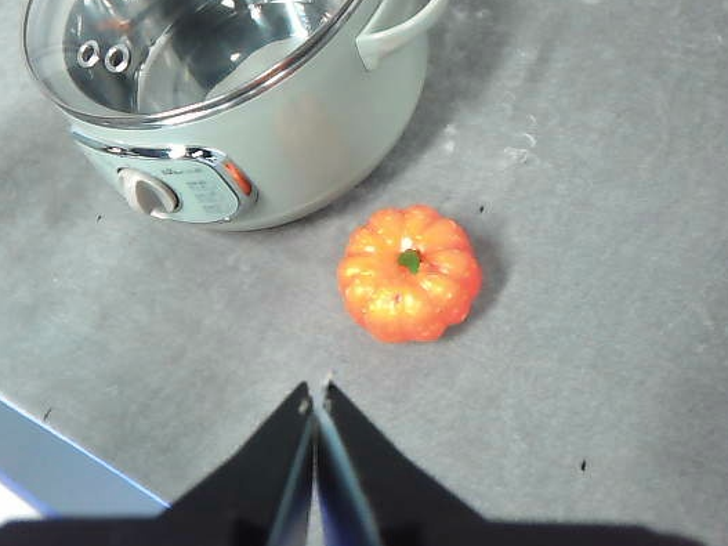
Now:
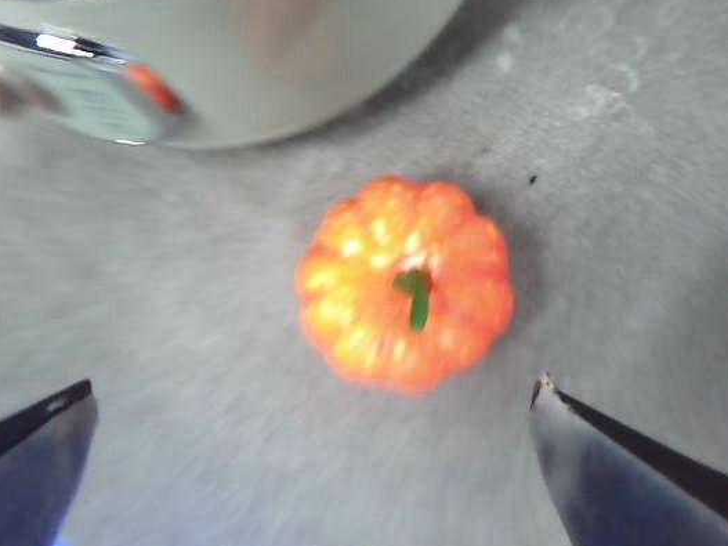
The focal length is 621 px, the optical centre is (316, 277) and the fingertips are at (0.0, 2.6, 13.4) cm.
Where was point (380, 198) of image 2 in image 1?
[381, 217]
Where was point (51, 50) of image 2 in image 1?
[176, 157]
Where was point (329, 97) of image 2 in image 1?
[339, 175]
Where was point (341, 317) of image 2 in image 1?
[369, 289]
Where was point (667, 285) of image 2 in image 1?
[582, 251]
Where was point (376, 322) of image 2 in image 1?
[391, 287]
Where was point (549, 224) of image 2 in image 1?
[497, 232]
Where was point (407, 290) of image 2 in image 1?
[406, 264]
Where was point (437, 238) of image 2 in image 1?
[419, 231]
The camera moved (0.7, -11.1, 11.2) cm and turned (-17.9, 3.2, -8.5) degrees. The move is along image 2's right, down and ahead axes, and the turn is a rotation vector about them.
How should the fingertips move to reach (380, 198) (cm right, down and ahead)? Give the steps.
Match in image 1: (381, 217)
Lens distortion: small
With the camera's turn undone = (381, 217) rotated by (17.9, -3.2, 8.5) degrees = (374, 18)
Shift in y = 18 - 198 = -180 px
Pixels from centre = 18 - 277 = -259 px
Depth = (focal length * move down - pixels from centre * move ahead) / shift = (621 * (-11.1) - (-259) * 11.2) / (-180) = (-6893.1 - (-2900.8)) / (-180) = -3992.3 / (-180) = 22.2 cm
Right of the camera = (x - centre x) * depth / focal length = (380 - 316) * 22.2 / 621 = 2.3 cm
Down from the camera = (y - centre y) * depth / focal length = (198 - 277) * 22.2 / 621 = -2.8 cm
From the fingertips = (right, down, depth) - fingertips = (2.3, -2.8, 22.2) - (0.0, 2.6, 13.4) = (2.3, -5.4, 8.8) cm
Is that point where the fingertips would close? no
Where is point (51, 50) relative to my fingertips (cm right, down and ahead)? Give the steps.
Match in image 1: (176, 157)
Lens distortion: small
With the camera's turn undone = (176, 157) rotated by (17.9, -3.2, 8.5) degrees = (156, -94)
Shift in y = -94 - 50 = -144 px
Pixels from centre = -94 - 277 = -371 px
Depth = (focal length * move down - pixels from centre * move ahead) / shift = (621 * (-11.1) - (-371) * 11.2) / (-144) = (-6893.1 - (-4155.2)) / (-144) = -2737.9 / (-144) = 19.0 cm
Right of the camera = (x - centre x) * depth / focal length = (51 - 316) * 19.0 / 621 = -8.1 cm
Down from the camera = (y - centre y) * depth / focal length = (50 - 277) * 19.0 / 621 = -6.9 cm
From the fingertips = (right, down, depth) - fingertips = (-8.1, -6.9, 19.0) - (0.0, 2.6, 13.4) = (-8.1, -9.5, 5.6) cm
Is that point where the fingertips would close? no
